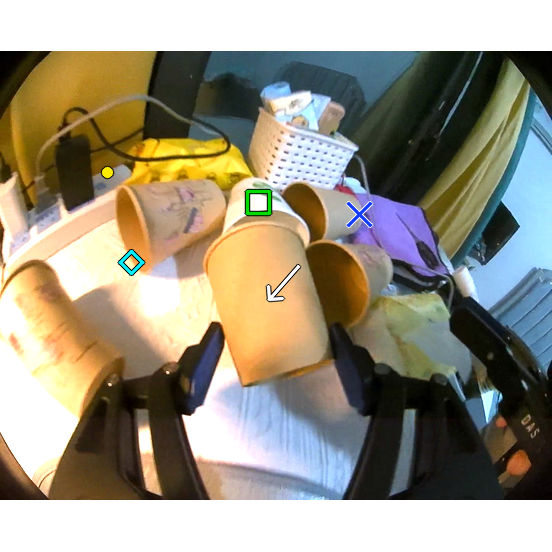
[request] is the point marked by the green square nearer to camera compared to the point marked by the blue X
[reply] yep
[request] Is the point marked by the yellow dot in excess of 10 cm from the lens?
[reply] yep
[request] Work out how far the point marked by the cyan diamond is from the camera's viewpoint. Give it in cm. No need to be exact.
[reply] ~16 cm
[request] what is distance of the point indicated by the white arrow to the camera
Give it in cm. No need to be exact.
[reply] ~10 cm
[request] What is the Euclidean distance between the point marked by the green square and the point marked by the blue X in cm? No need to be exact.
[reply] ~13 cm
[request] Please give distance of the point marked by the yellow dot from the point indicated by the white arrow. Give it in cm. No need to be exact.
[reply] ~25 cm
